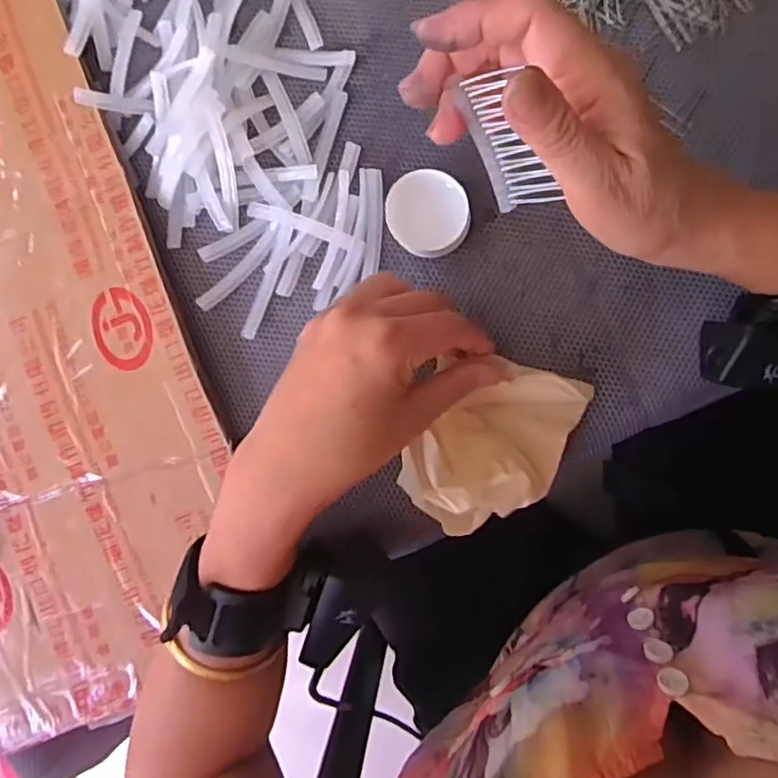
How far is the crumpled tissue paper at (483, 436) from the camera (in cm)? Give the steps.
Edges: (442, 530), (592, 386)
Real size ≈ 10.5 cm
Size in pixels = √((592 − 442)² + (530 − 386)²) = 208 px
Focal length ≈ 620 px
Distance = focal length × real size ÷ size in pixels = 620 × 10.5 ÷ 208 = 31.3 cm
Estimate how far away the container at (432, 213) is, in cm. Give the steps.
Edges: (427, 168), (427, 258)
Real size ≈ 4.8 cm
Size in pixels = 258 − 168 = 90 px
Distance = focal length × real size ÷ size in pixels = 620 × 4.8 ÷ 90 = 33.1 cm
